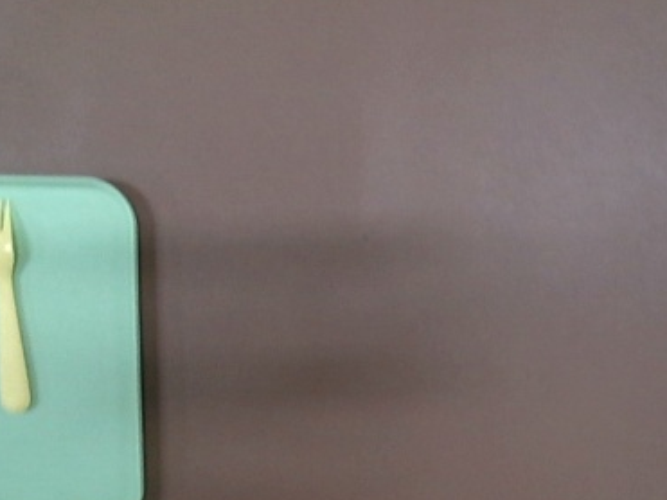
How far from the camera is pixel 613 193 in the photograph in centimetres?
46.9

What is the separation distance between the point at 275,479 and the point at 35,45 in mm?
360

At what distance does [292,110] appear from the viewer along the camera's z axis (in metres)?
0.507

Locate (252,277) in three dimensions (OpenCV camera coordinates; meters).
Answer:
(-0.057, 0.021, 0.520)

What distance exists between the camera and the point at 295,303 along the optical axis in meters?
0.515

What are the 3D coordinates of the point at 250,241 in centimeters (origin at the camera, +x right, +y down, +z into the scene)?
(-5.8, -0.5, 51.8)

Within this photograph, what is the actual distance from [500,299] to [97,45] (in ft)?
1.113

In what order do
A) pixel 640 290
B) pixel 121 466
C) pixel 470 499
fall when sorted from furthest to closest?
pixel 121 466 > pixel 470 499 > pixel 640 290

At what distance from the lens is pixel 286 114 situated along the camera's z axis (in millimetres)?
508

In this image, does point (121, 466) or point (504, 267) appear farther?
point (121, 466)

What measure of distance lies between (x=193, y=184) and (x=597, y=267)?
0.971 feet

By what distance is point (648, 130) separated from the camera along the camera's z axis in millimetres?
463

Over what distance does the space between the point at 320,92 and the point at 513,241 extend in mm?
172

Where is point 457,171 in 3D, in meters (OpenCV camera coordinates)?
(0.088, -0.055, 0.489)

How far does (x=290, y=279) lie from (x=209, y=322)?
6.9 centimetres

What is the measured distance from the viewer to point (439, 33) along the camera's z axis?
1.594 feet

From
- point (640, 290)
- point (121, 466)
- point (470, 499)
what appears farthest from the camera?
point (121, 466)

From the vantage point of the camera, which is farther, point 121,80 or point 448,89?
point 121,80

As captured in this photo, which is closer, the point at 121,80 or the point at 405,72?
the point at 405,72

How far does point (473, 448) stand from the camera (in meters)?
0.497

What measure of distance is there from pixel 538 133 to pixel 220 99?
0.742 ft

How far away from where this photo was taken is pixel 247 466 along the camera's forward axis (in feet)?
1.736

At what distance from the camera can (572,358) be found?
0.481 m
